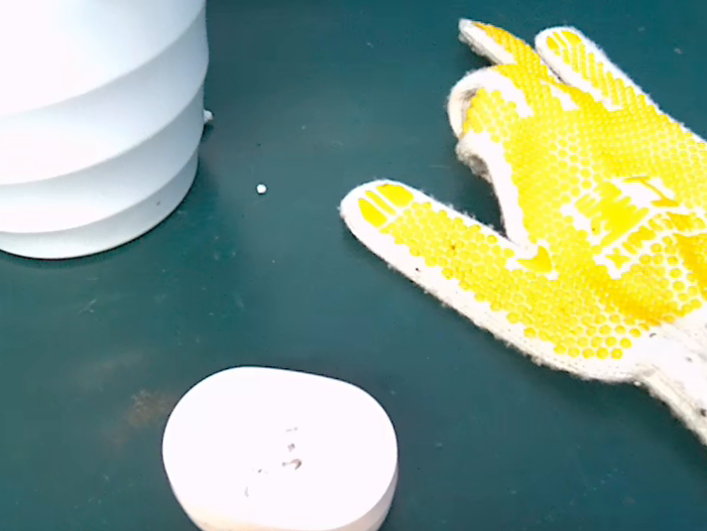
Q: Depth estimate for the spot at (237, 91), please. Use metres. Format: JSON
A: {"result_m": 0.302}
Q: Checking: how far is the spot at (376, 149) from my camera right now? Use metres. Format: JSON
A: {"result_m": 0.276}
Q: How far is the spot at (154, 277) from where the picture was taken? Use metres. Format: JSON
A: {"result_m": 0.232}
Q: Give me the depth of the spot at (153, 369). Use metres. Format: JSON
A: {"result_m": 0.208}
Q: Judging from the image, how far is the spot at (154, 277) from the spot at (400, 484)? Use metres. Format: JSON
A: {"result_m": 0.110}
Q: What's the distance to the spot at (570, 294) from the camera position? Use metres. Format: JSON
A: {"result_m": 0.214}
